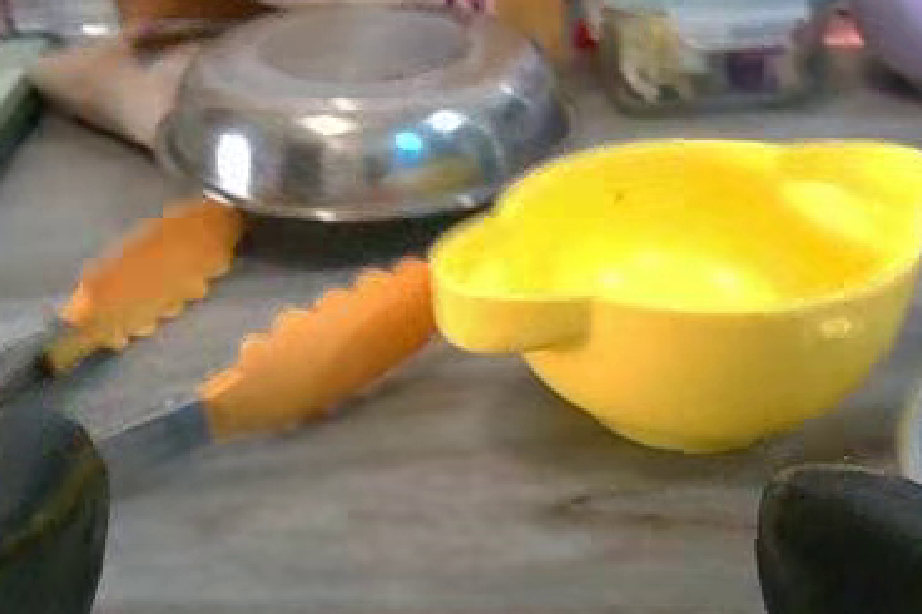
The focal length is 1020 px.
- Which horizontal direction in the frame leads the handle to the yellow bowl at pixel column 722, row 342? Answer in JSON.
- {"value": "right"}
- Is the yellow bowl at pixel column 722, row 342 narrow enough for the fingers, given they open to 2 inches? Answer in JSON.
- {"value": false}
